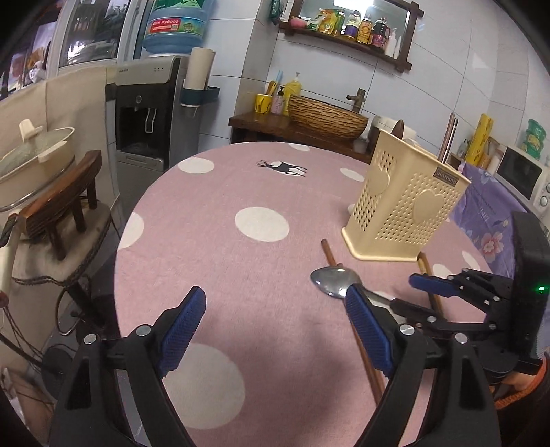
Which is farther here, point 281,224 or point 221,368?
point 281,224

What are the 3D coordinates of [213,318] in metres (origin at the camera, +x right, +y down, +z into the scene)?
(-0.052, 0.074, 0.161)

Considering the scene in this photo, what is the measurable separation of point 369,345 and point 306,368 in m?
0.090

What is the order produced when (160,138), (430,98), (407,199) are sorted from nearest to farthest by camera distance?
(407,199) → (160,138) → (430,98)

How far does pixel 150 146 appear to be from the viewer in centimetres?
70.8

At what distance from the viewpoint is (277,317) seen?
17.6 cm

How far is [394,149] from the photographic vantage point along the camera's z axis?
0.185m

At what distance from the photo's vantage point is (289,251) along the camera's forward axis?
0.244 meters

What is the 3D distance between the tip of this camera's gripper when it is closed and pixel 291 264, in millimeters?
101

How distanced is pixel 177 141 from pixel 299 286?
0.816 metres

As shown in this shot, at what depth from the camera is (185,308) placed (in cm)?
8.9

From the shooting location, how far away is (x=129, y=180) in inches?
31.07

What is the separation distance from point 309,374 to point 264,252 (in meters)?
0.137

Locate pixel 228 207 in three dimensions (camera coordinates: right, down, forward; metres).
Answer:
(-0.065, -0.032, 0.285)

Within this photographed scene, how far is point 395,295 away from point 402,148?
0.171 metres

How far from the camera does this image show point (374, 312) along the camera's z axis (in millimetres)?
85

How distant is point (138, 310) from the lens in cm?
14.4

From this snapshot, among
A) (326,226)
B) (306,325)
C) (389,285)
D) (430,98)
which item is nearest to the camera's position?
(306,325)

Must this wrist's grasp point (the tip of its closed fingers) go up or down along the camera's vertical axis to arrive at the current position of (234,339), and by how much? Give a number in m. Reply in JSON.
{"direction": "down", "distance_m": 0.052}

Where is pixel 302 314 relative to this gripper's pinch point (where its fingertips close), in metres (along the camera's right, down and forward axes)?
(0.025, 0.042, 0.053)

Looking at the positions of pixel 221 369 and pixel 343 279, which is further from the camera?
pixel 343 279

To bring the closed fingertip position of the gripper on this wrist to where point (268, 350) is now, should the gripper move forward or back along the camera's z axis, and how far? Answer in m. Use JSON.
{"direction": "forward", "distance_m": 0.019}

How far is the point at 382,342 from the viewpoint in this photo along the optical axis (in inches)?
2.65

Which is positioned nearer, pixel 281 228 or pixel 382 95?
pixel 281 228

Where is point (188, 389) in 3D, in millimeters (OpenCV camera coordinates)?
(-62, 113, 109)

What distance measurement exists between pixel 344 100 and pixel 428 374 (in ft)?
4.230

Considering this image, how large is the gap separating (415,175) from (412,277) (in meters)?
0.111
